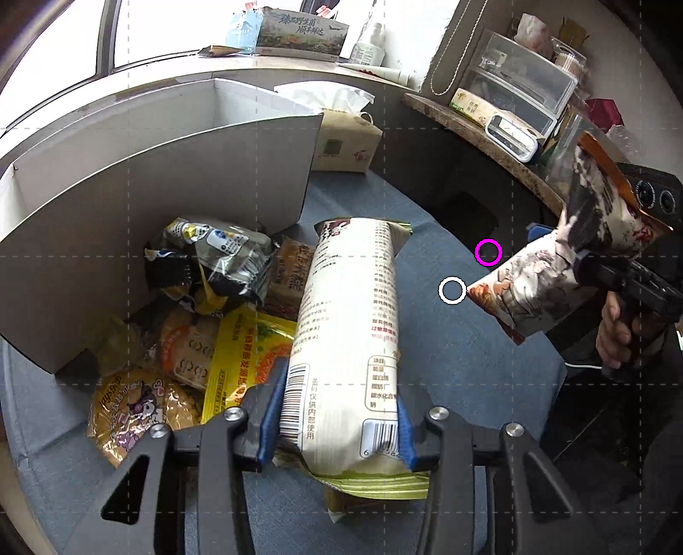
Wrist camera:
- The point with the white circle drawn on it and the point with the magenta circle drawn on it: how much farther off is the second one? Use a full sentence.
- Subtracting the depth of the point with the white circle drawn on it from that of the point with the magenta circle drawn on it gives 79.4 cm.
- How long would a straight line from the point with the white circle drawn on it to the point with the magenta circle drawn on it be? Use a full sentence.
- In the real scene, the point with the white circle drawn on it and the point with the magenta circle drawn on it are separated by 100.0 cm, point to point.
